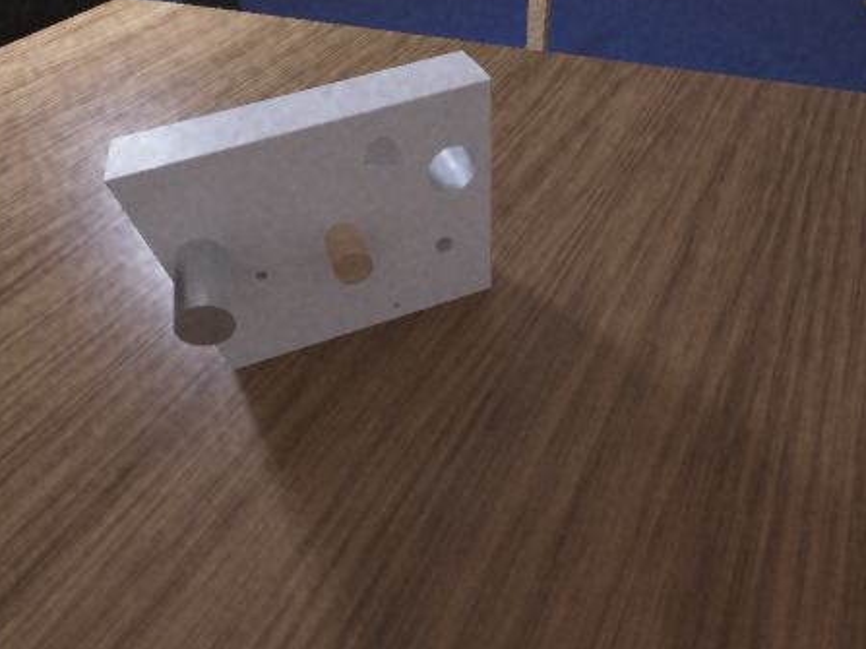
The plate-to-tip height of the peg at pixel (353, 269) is 23 millimeters.
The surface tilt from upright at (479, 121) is 0°.
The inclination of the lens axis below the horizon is 50°.
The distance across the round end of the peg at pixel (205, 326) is 23 millimeters.
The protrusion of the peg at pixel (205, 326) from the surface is 43 millimeters.
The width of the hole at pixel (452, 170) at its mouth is 24 millimeters.
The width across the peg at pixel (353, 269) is 18 millimeters.
